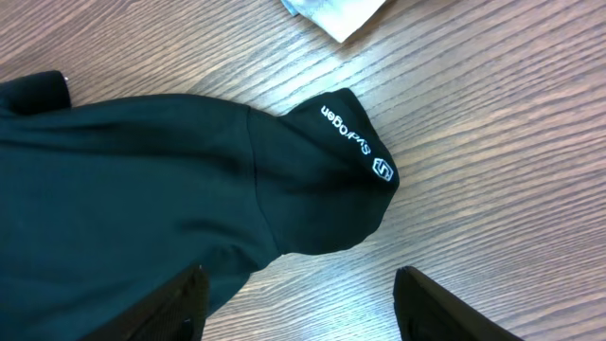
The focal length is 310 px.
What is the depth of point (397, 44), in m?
0.234
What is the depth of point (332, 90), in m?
0.246
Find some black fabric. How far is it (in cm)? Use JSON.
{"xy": [156, 184], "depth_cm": 26.3}
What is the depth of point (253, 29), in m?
0.248
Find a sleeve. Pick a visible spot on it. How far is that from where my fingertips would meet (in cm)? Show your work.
Where the fingertips would meet: at (299, 282), depth: about 9.5 cm
Sleeve: at (34, 94), depth: about 27.0 cm
Ahead = object depth - fingertip depth = 27.0 - 9.5 = 17.5 cm
Right of the fingertips: about -23.6 cm
Down from the fingertips: about -10.1 cm
Distance = sqrt(ahead^2 + right^2 + down^2) = sqrt(17.5^2 + (-23.6)^2 + (-10.1)^2) = 31.1 cm
